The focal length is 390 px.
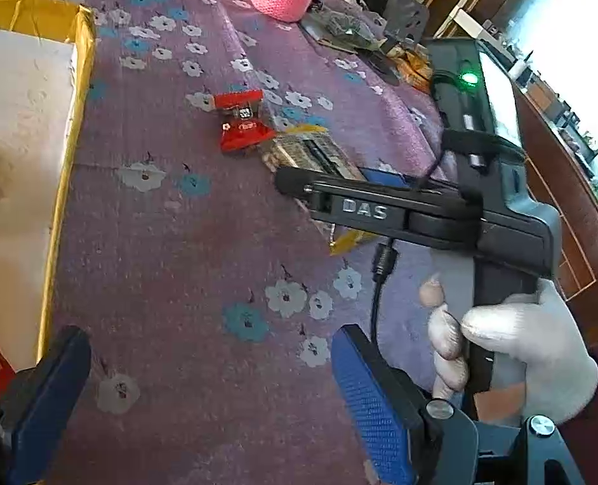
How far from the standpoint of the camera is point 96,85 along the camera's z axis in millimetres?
220

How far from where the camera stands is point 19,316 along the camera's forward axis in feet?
0.407

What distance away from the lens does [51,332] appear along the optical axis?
0.131 m

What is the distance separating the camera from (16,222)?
14.2cm

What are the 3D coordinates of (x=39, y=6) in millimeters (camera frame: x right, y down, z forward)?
(-163, -161, 182)

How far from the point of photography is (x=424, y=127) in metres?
0.466

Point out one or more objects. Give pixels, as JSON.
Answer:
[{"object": "yellow-rimmed box", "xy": [77, 77]}]

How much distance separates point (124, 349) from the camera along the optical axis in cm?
14.7

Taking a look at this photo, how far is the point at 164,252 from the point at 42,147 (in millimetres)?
89

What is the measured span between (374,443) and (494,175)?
12.2 cm

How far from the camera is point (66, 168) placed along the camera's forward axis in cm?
12.8

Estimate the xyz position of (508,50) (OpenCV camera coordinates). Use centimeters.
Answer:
(84.5, -69.3, 120.9)

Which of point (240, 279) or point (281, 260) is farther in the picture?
point (281, 260)

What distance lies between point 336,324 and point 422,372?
0.242ft

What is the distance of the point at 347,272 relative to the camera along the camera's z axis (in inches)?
9.78

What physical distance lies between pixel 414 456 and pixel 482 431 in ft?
0.070

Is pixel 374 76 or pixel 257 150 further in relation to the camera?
pixel 374 76
